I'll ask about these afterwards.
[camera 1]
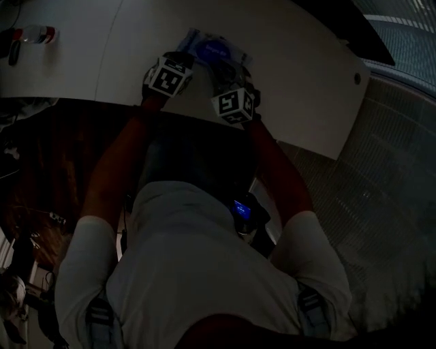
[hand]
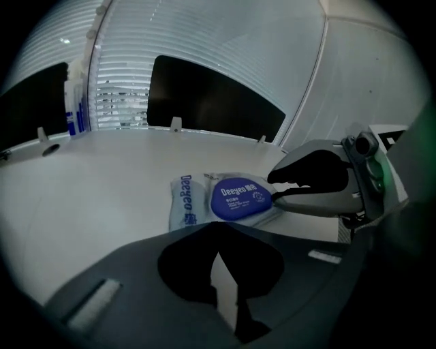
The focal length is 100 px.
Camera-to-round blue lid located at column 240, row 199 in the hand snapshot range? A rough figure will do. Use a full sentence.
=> The distance from the camera to the round blue lid located at column 240, row 199 in the hand snapshot is 15 cm.
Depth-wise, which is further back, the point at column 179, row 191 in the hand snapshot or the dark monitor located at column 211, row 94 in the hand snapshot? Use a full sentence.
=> Checking the point at column 179, row 191 in the hand snapshot against the dark monitor located at column 211, row 94 in the hand snapshot, the farther from the camera turns out to be the dark monitor located at column 211, row 94 in the hand snapshot.
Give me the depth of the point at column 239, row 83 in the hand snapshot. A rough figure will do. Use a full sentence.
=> The distance between the lens and the point at column 239, row 83 in the hand snapshot is 34 cm.
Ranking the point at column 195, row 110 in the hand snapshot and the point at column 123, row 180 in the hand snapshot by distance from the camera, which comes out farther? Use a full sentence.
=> Of the point at column 195, row 110 in the hand snapshot and the point at column 123, row 180 in the hand snapshot, the camera is farther from the point at column 195, row 110 in the hand snapshot.
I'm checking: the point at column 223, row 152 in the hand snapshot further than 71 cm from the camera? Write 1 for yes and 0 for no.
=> 0
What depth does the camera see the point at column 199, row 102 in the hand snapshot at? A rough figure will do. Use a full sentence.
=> The point at column 199, row 102 in the hand snapshot appears at a camera distance of 32 cm.
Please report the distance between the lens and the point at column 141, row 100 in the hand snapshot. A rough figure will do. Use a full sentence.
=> The distance between the camera and the point at column 141, row 100 in the hand snapshot comes out to 26 cm.
